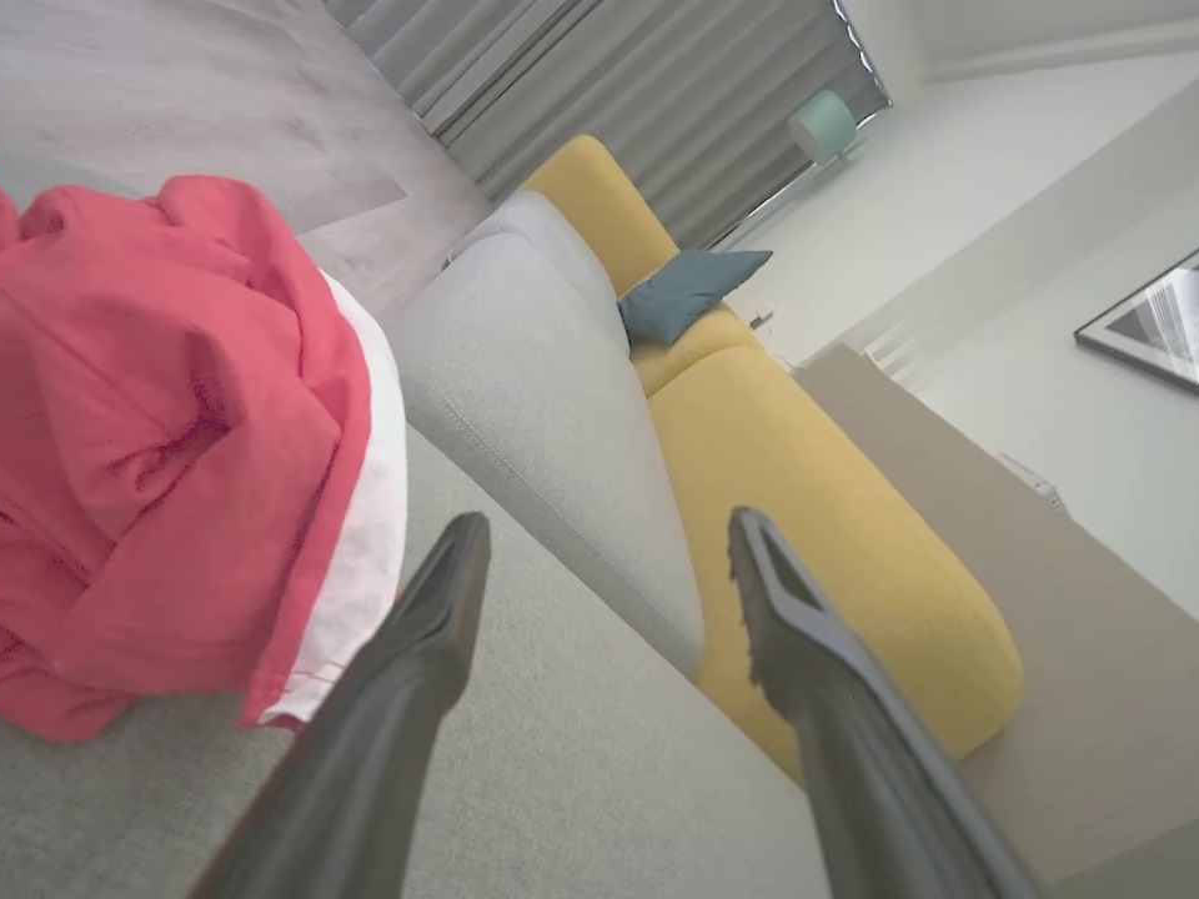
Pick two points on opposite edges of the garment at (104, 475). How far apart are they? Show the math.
True size ≈ 16.6 cm
Edges: (104, 195), (104, 724)
Size in the image = 724 - 195 = 529 px
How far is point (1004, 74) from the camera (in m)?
2.62
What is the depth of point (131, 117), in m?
1.03
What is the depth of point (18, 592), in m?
0.15
